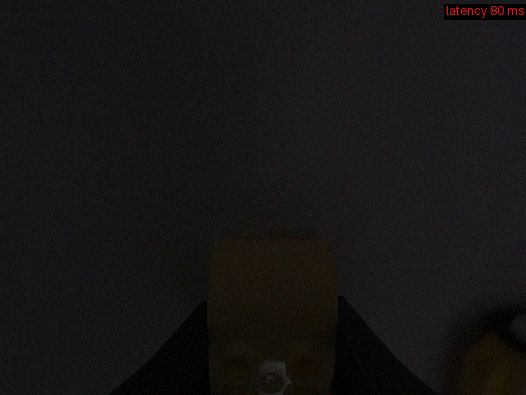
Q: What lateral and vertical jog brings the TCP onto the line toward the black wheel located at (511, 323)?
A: I'd say 0.09 meters right and 0.02 meters down.
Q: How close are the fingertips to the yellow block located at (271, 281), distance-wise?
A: 0.02 meters in a straight line.
